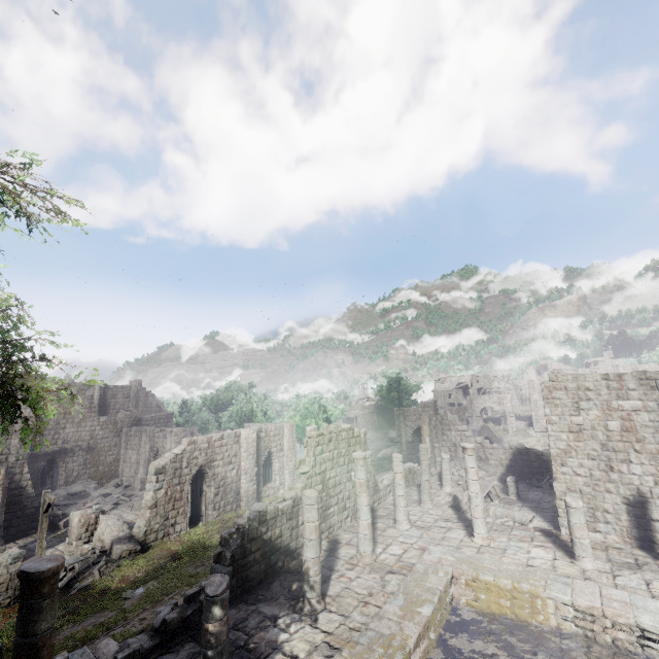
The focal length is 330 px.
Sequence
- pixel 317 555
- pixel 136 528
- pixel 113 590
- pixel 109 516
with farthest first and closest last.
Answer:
pixel 109 516 → pixel 136 528 → pixel 113 590 → pixel 317 555

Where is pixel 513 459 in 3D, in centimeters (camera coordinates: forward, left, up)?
(2406, -1342, -951)

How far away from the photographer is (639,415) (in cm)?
1347

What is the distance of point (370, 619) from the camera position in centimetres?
972

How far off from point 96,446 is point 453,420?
36.3 m

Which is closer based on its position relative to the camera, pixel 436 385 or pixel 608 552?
pixel 608 552

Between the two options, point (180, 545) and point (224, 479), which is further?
point (224, 479)

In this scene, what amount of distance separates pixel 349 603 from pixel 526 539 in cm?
860

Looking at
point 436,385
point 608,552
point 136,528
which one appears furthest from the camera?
point 436,385

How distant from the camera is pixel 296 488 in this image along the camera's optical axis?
1405cm

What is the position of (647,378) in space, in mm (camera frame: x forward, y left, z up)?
(13500, -13015, -2004)

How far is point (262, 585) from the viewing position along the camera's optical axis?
11.6m

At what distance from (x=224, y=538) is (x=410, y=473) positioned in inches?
598

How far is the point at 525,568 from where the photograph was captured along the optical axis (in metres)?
11.1

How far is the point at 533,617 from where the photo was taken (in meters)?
9.68

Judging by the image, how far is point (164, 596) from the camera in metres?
14.5

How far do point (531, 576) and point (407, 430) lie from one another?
2852cm

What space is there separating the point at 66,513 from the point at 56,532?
355cm

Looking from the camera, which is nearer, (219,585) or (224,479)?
(219,585)

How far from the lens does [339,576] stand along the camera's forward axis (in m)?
12.0

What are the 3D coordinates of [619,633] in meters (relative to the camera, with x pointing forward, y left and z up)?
(8.88, -7.81, -8.20)

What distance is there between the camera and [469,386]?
7319 centimetres

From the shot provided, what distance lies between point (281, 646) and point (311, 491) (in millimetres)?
3808
